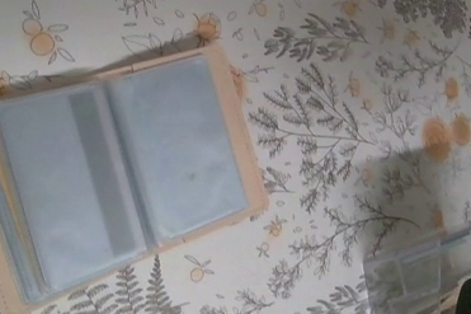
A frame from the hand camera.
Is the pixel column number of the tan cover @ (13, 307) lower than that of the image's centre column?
Yes
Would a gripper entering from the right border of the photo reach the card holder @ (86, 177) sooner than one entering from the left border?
No
